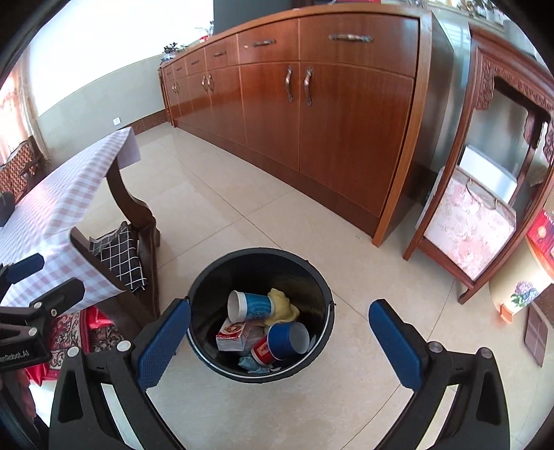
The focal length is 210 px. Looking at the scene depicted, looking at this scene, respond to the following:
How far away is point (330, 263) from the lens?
67.3cm

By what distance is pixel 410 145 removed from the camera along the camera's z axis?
434 mm

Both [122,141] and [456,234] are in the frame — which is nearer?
[122,141]

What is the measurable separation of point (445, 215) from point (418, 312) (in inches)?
12.20

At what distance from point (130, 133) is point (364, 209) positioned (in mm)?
832

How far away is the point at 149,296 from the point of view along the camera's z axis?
48.9cm

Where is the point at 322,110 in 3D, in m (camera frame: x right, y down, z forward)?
(0.139, -0.416, 0.588)

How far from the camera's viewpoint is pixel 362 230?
75.5 centimetres

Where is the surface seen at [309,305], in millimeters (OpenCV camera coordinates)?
(64, 140, 431)

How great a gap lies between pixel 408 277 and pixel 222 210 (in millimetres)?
763

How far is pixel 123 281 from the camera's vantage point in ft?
1.620

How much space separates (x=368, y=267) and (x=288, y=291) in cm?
33.2

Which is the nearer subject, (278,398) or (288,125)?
(278,398)

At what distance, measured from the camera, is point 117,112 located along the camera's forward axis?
167.4cm

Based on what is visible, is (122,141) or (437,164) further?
(437,164)

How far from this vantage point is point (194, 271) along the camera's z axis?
0.663 meters

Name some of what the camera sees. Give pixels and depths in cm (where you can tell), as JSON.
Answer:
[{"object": "red can", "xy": [261, 353], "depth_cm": 39.5}, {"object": "yellow crumpled wrapper", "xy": [282, 306], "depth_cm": 44.8}, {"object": "floral box", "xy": [467, 224]}]

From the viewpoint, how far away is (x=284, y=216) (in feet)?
2.722
